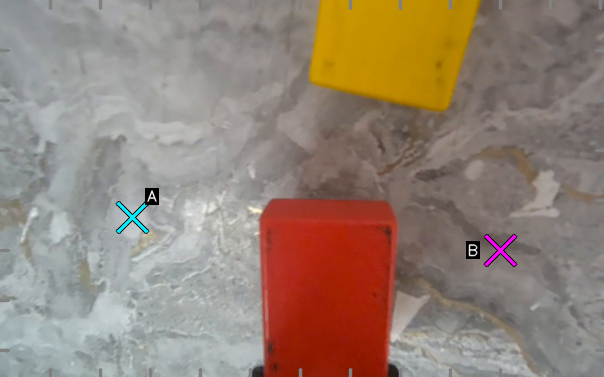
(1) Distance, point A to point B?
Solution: 10.8 cm
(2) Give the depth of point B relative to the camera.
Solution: 9.0 cm
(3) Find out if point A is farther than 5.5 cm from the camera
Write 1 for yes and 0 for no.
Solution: 1
